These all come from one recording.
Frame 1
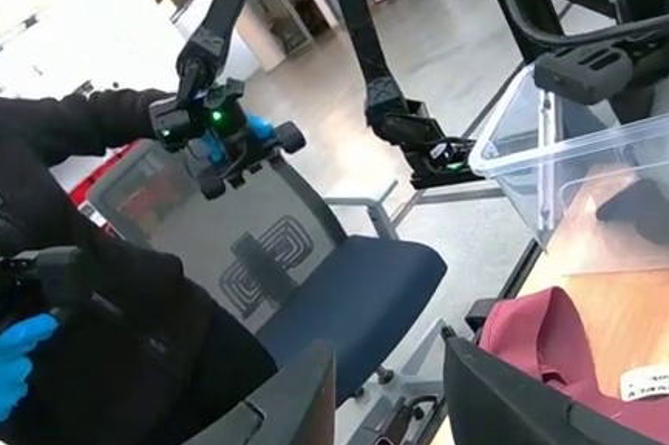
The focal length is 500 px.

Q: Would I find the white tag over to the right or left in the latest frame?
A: right
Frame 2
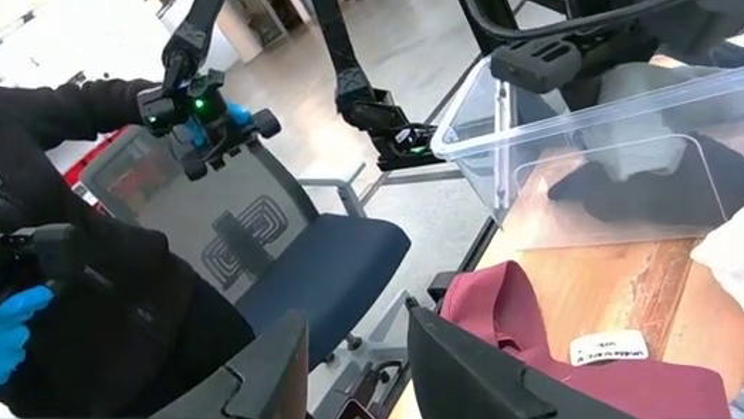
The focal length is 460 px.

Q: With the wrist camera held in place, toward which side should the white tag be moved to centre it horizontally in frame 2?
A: left
